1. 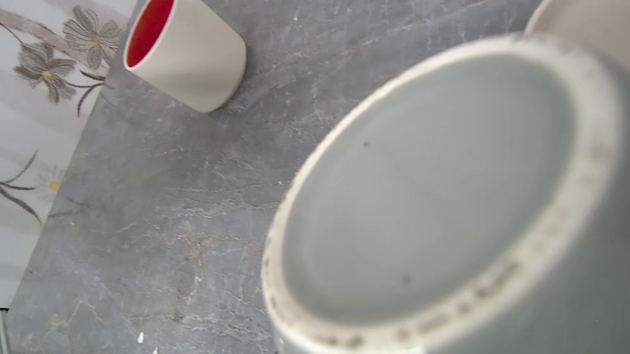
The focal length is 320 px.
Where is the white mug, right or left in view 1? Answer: left
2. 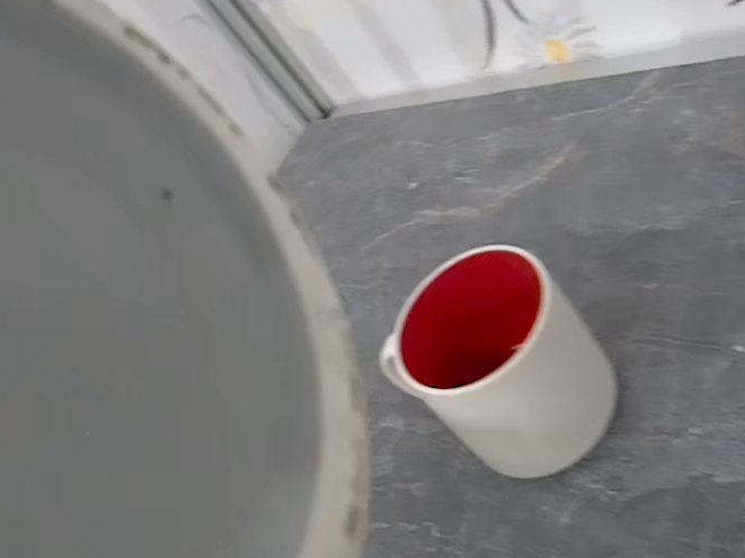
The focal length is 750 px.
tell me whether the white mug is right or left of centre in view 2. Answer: right
